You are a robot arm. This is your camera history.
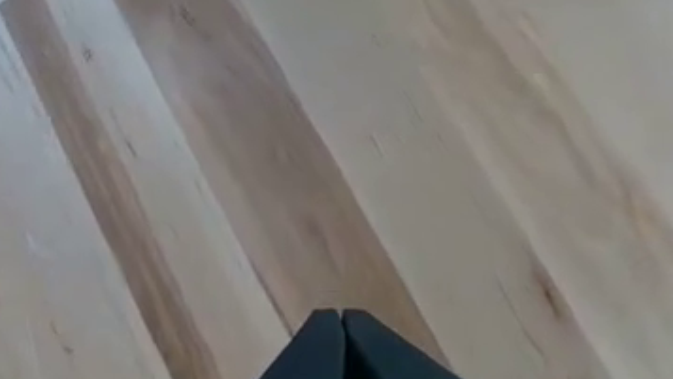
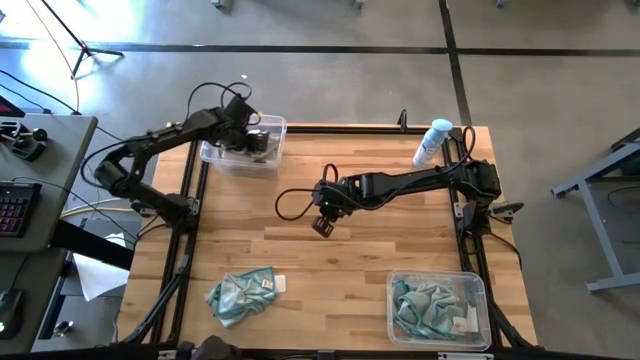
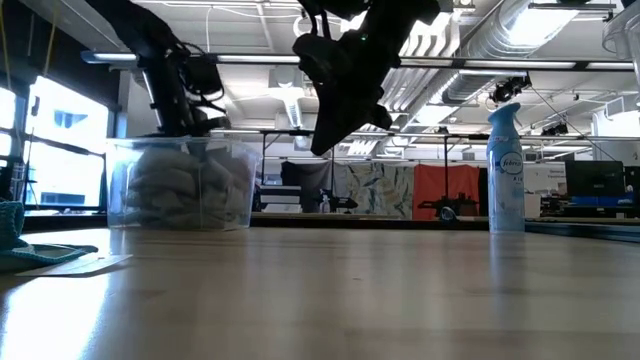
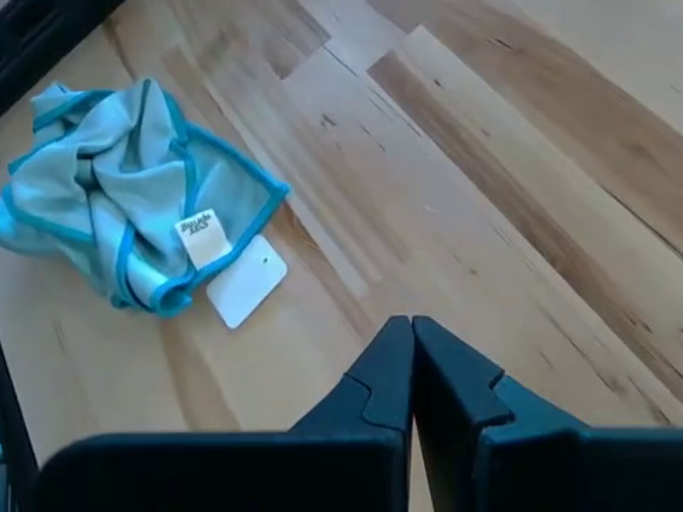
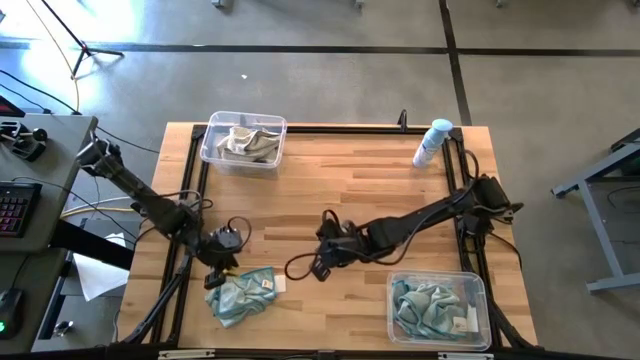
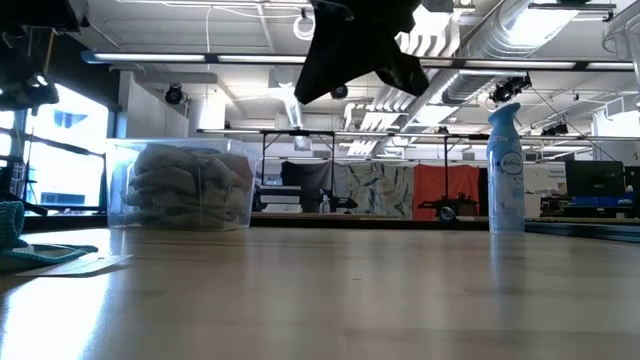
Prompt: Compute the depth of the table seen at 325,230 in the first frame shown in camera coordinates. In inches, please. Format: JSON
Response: {"answer_in": 8.6}

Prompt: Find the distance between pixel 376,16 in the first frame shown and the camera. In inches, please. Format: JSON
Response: {"answer_in": 9.2}

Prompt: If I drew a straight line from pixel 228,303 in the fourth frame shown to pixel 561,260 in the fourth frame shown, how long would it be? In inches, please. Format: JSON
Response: {"answer_in": 7.3}

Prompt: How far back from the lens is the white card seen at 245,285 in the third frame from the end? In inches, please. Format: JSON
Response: {"answer_in": 10.9}

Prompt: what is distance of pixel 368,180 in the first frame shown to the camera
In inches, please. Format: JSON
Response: {"answer_in": 8.7}

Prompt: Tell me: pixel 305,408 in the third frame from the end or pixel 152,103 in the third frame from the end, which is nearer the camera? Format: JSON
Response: {"answer": "pixel 305,408 in the third frame from the end"}

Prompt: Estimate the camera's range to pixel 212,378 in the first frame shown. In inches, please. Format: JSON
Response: {"answer_in": 8.2}

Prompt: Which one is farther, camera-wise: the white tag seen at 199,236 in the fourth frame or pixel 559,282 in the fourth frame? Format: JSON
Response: {"answer": "white tag seen at 199,236 in the fourth frame"}

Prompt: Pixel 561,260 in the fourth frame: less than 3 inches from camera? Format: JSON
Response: {"answer": false}

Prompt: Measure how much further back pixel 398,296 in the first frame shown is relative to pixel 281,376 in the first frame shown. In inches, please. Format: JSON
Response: {"answer_in": 5.4}

